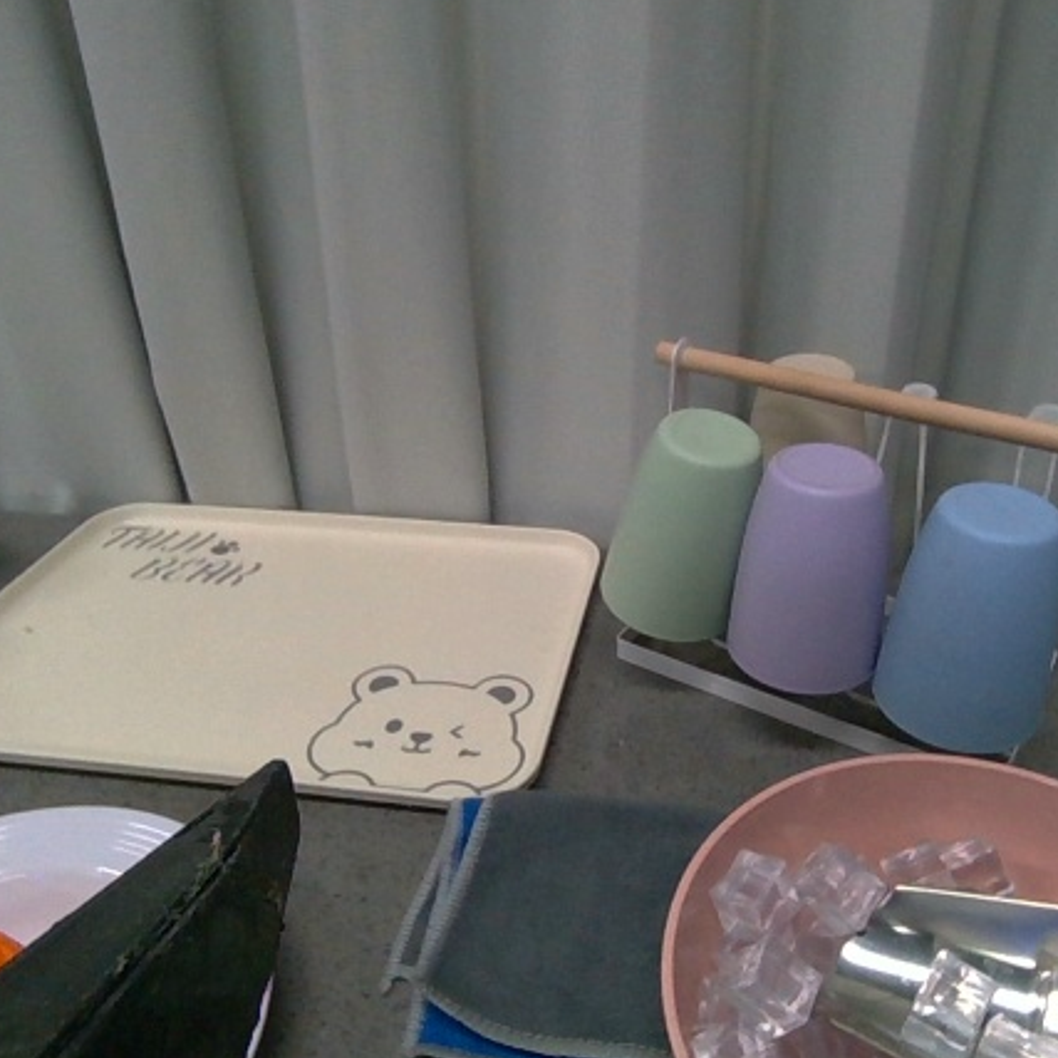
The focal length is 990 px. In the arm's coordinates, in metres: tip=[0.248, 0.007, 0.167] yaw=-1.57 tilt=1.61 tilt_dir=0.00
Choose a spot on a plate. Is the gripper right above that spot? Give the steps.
Plate: pixel (18, 870)
Going straight down, the gripper lands: below the image
Gap right in the image: about -0.271 m
Gap up in the image: about 0.238 m
Image right, in the arm's axes = (cos(yaw), sin(yaw)) = (cos(-1.57), sin(-1.57)) = (0.001, -1.000)
Image up, in the arm's axes = (-sin(yaw), cos(yaw)) = (1.000, 0.001)
Move = gap right * image right + gap up * image up = -0.271 * (0.001, -1.000) + 0.238 * (1.000, 0.001) = (0.238, 0.271) m
Target = tip + move = (0.248, 0.007) + (0.238, 0.271) = (0.486, 0.278) m
Distance to move = sqrt(0.238^2 + 0.271^2) = 0.361 m
Lined up (within 0.02 m)? 0.361 >= 0.02, so no
